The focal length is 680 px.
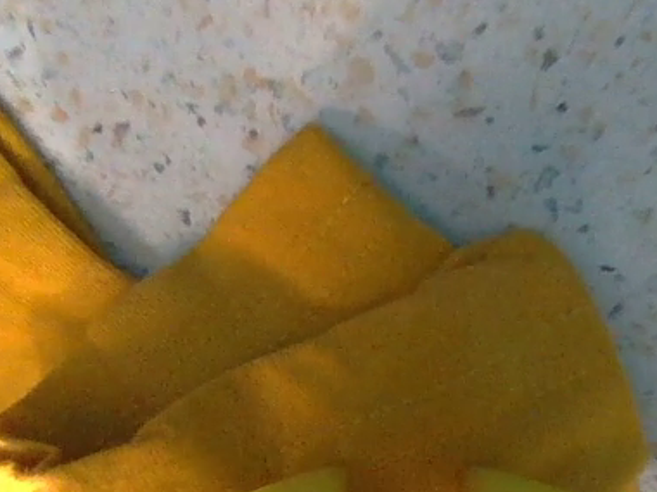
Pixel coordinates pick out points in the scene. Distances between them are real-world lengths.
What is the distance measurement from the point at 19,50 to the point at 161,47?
23mm

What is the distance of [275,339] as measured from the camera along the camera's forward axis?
10.1cm

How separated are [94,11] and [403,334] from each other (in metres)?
0.067

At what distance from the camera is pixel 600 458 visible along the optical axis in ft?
0.298

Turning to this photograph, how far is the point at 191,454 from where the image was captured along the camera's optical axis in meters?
0.093

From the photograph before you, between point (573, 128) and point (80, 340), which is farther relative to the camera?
point (80, 340)

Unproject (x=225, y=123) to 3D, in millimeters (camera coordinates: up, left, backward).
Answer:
(18, 15, -103)

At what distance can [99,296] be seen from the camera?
109 mm

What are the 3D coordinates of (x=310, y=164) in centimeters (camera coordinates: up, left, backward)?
(1.2, 0.2, -9.8)

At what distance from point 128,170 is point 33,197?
0.61 inches

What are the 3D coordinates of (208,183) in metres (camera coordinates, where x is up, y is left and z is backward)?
(0.009, 0.018, -0.105)

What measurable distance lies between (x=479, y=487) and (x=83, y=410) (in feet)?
0.196

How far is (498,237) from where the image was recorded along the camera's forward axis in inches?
3.71

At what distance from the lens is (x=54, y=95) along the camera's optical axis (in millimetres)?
108

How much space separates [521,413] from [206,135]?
2.40 inches

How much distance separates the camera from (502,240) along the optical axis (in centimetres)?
9.4

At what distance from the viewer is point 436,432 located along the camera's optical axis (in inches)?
3.59

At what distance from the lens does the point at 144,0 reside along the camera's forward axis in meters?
0.103

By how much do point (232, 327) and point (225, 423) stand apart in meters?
0.015
